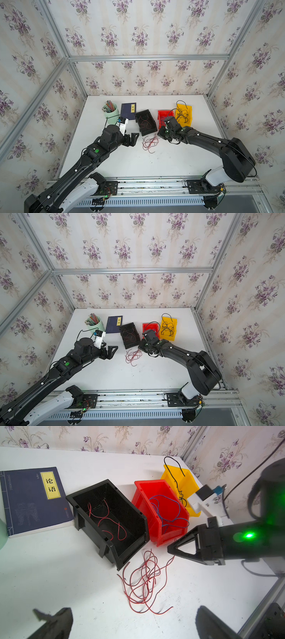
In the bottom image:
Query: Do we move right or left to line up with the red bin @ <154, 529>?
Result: I'd say right.
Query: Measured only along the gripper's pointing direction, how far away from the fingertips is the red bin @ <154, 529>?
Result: Close to 0.26 meters.
